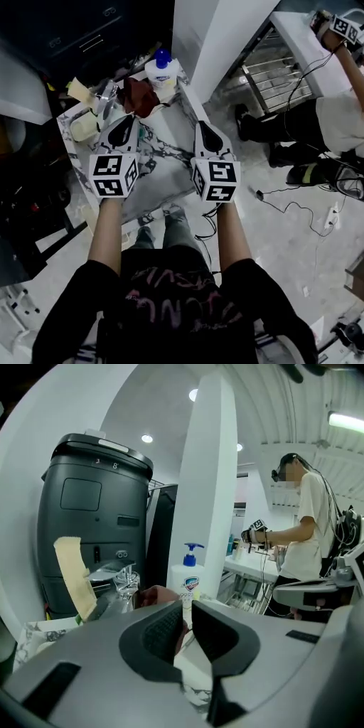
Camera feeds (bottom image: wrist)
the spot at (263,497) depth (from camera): 149.2 inches
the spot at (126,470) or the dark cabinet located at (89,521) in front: the dark cabinet located at (89,521)
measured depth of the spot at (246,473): 168.8 inches
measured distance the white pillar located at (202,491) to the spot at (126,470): 14.7 inches
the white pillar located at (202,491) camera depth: 16.6 inches
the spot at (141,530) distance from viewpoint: 22.3 inches
